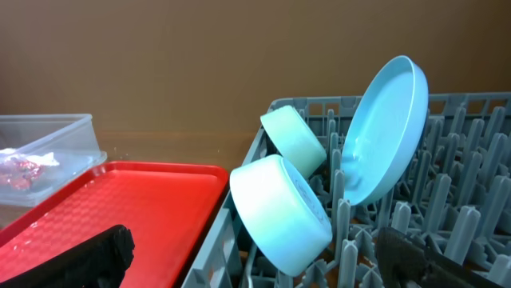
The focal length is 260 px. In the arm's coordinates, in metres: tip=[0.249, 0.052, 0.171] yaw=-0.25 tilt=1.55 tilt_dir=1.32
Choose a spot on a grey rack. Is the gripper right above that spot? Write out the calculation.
Grey rack: at (469, 236)
Spot straight below the gripper: below the picture
Offset right in the picture ≈ 0.184 m
Offset up in the picture ≈ 0.103 m
Picture right, in the arm's axes = (cos(yaw), sin(yaw)) = (cos(-0.25), sin(-0.25)) = (0.969, -0.247)
Picture up, in the arm's axes = (-sin(yaw), cos(yaw)) = (0.247, 0.969)
Move = offset right · picture right + offset up · picture up = 0.184 · (0.969, -0.247) + 0.103 · (0.247, 0.969) = (0.204, 0.054) m
New position = tip + move = (0.249, 0.052) + (0.204, 0.054) = (0.453, 0.106) m
Length of the move = √(0.204² + 0.054²) = 0.211 m
Lined up (within 0.02 m)? 0.211 ≥ 0.02, so no
